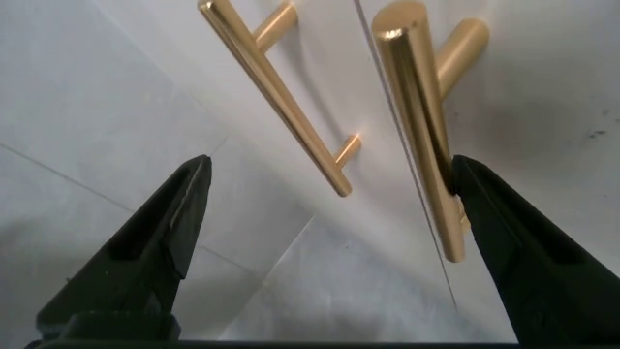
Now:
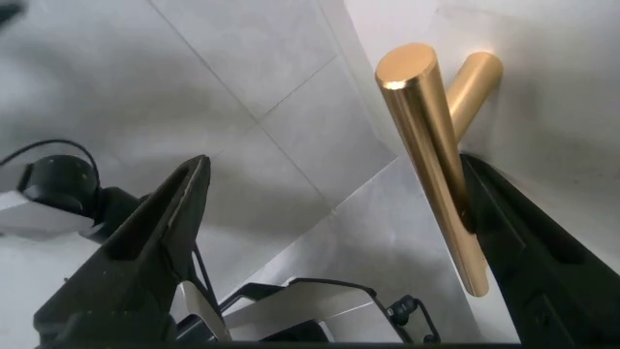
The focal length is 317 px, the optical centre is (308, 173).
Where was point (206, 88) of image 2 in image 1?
[84, 202]
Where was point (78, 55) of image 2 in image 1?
out of view
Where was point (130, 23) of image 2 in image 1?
out of view
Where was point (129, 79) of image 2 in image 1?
out of view
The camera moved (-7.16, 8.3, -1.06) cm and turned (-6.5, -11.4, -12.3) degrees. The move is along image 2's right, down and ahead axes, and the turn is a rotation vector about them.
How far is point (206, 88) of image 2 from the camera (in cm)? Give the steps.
Same point in image 1: (84, 202)
Lens distortion: small
Without the rotation = (84, 202) rotated by (6.5, 11.4, 12.3) degrees = (170, 128)
Shift in y = 128 − 88 = 40 px
Pixels from centre = 128 − 173 = -45 px
Depth = (focal length × move down − pixels from centre × move ahead) / shift = (317 × 8.3 − (-45) × (-1.06)) / 40 = (2631.1 − 47.7) / 40 = 2583.4 / 40 = 64.6 cm
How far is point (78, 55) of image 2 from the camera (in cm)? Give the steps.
Same point in image 1: out of view, so can't triangulate
Depth by eye ≈ 54.5 cm
